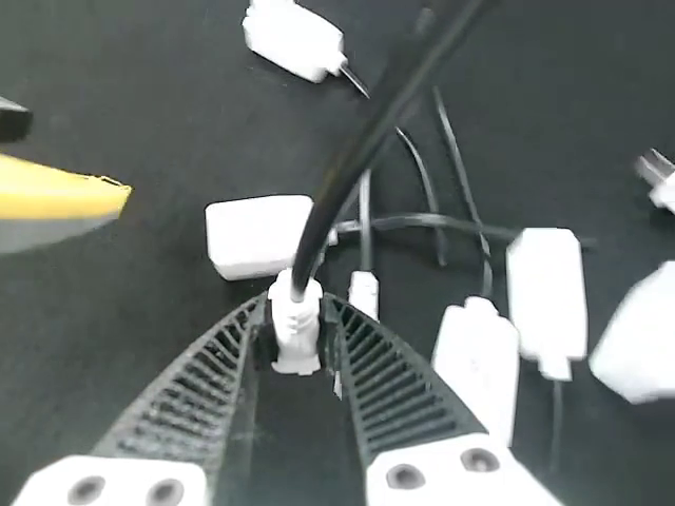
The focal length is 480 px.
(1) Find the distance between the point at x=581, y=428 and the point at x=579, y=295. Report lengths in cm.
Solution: The point at x=579, y=295 lies at a distance from the point at x=581, y=428 of about 5.4 centimeters.
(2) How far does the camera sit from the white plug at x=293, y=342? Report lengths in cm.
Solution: The depth of the white plug at x=293, y=342 is 12.4 centimeters.
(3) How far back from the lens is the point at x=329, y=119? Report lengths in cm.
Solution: The point at x=329, y=119 lies at roughly 26.4 centimeters from the camera.
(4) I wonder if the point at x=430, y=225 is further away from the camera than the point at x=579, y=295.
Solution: yes
